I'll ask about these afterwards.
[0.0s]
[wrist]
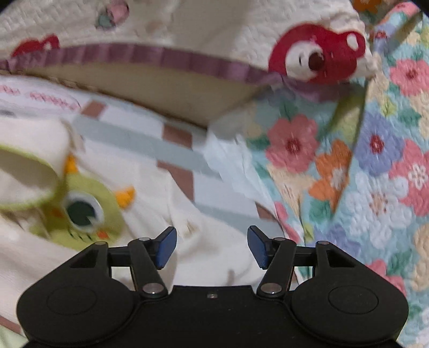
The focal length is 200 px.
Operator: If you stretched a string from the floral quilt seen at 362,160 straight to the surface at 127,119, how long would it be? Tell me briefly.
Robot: The distance is about 52.5 centimeters.
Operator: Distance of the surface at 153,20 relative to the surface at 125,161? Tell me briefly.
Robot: I'd say 29.2 centimeters.
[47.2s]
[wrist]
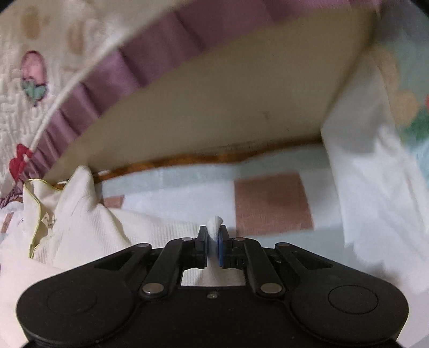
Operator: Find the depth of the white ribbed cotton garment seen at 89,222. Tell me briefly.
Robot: About 18.6 centimeters.
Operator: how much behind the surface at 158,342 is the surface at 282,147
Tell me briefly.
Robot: Roughly 18.2 centimeters.
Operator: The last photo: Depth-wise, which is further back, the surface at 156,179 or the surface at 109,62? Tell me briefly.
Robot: That's the surface at 156,179.
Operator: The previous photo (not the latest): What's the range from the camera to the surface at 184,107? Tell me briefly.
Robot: About 44.7 centimeters from the camera.
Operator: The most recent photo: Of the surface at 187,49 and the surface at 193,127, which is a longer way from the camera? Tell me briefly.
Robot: the surface at 193,127
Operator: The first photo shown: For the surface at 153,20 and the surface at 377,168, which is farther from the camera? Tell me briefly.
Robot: That would be the surface at 377,168.
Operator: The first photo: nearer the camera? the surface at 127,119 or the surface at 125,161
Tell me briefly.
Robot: It looks like the surface at 125,161 is nearer.
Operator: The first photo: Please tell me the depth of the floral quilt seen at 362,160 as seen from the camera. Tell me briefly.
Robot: It's about 36.0 centimeters away.
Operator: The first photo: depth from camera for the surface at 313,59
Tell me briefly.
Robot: About 31.3 centimeters.
